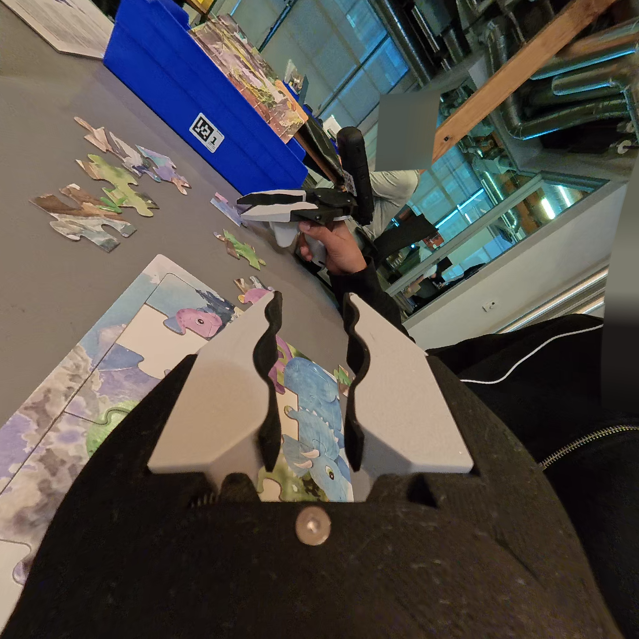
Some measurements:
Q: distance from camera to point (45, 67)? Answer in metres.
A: 0.275 m.
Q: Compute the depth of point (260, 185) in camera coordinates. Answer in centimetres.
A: 46.5 cm.
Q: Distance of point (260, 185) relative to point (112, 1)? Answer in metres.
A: 1.923 m.
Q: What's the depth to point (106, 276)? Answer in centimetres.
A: 18.6 cm.
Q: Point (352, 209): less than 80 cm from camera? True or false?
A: True.
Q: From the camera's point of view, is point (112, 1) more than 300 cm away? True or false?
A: False.
